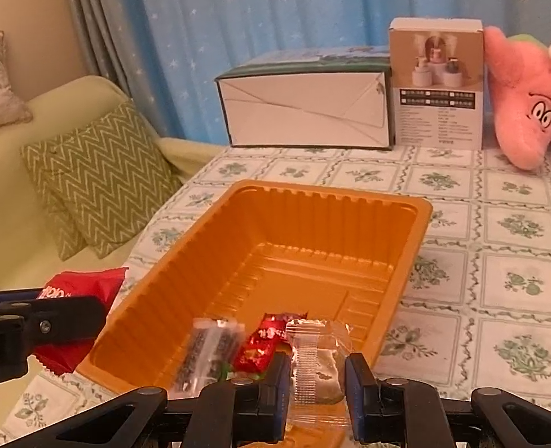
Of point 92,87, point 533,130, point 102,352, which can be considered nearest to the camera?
point 102,352

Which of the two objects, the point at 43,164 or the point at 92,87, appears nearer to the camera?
the point at 43,164

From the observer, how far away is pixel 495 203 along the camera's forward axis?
45.0cm

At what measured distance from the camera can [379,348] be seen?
251mm

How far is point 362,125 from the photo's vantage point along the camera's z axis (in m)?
0.607

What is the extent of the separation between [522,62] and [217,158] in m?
0.497

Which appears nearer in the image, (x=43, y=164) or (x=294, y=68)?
(x=294, y=68)

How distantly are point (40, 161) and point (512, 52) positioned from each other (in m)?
1.215

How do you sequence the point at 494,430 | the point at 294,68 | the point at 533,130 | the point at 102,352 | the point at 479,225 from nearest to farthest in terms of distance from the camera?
the point at 494,430, the point at 102,352, the point at 479,225, the point at 533,130, the point at 294,68

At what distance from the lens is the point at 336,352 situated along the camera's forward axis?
138mm

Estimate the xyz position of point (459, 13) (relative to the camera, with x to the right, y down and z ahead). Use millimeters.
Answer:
(360, -440, 727)

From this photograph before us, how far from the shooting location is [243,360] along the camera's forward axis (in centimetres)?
32.3

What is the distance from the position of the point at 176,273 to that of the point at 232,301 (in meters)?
0.065

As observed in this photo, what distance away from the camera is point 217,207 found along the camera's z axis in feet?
1.429

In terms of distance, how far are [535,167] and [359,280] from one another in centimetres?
30.3

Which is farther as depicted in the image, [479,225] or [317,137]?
[317,137]

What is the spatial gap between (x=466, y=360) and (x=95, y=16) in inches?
61.42

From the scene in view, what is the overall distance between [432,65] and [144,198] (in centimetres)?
95.6

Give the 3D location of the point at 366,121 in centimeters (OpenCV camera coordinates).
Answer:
(13.1, -15.3, 60.1)

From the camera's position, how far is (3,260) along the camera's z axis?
111.0cm

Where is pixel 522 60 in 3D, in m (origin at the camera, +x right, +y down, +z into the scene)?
(0.343, -0.243, 0.496)

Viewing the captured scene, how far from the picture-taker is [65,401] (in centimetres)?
33.6

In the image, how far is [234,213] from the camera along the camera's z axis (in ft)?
1.477
